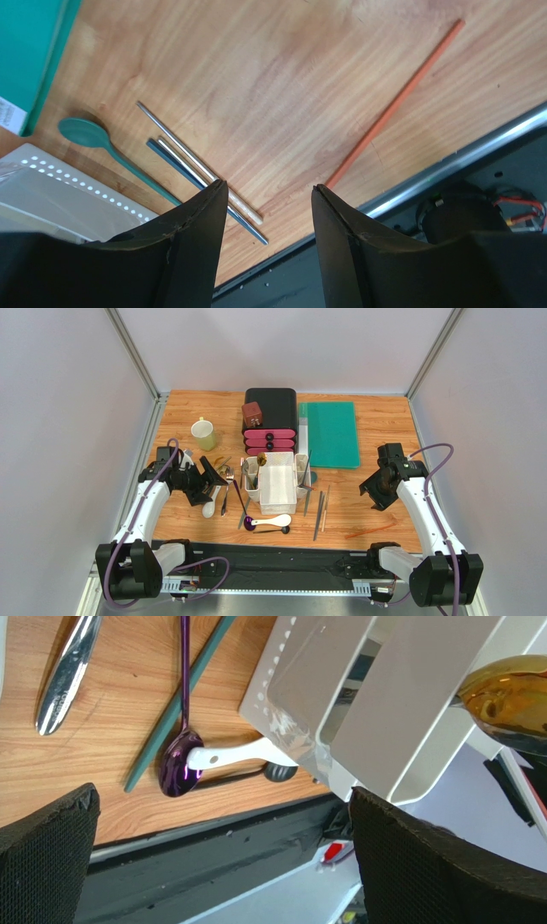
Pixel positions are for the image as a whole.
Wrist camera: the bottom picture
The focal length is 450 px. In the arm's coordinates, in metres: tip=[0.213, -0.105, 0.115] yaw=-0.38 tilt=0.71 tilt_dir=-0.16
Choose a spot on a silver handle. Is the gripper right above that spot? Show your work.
Silver handle: pixel (84, 631)
Going straight down, the gripper lands at: (80, 660)
Gap right in the picture ≈ 0.004 m
Gap up in the picture ≈ 0.014 m
Picture right, in the arm's axes = (cos(yaw), sin(yaw)) = (cos(-0.38), sin(-0.38)) = (0.929, -0.371)
Picture up, in the arm's axes = (-sin(yaw), cos(yaw)) = (0.371, 0.929)
Move = gap right · picture right + gap up · picture up = 0.004 · (0.929, -0.371) + 0.014 · (0.371, 0.929) = (0.009, 0.012) m
Target = tip + move = (0.213, -0.105) + (0.009, 0.012) = (0.222, -0.093) m
Distance to move = √(0.009² + 0.012²) = 0.015 m
Lined up (within 0.02 m)? 0.015 < 0.02, so yes
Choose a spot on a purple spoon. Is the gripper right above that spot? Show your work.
Purple spoon: pixel (183, 641)
Going straight down, the gripper lands at: (80, 660)
Gap right in the picture ≈ 0.060 m
Gap up in the picture ≈ -0.012 m (measured in the arm's xy plane; from this camera angle, the point appears above the landing spot)
Picture right, in the arm's axes = (cos(yaw), sin(yaw)) = (cos(-0.38), sin(-0.38)) = (0.929, -0.371)
Picture up, in the arm's axes = (-sin(yaw), cos(yaw)) = (0.371, 0.929)
Move = gap right · picture right + gap up · picture up = 0.060 · (0.929, -0.371) + (-0.012) · (0.371, 0.929) = (0.051, -0.033) m
Target = tip + move = (0.213, -0.105) + (0.051, -0.033) = (0.264, -0.138) m
Distance to move = √(0.051² + (-0.033)²) = 0.061 m
Lined up (within 0.02 m)? 0.061 ≥ 0.02, so no
